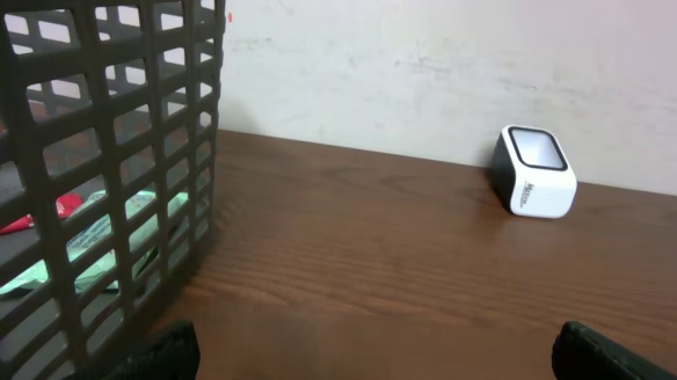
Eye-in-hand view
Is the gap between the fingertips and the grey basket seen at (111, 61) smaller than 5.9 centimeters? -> No
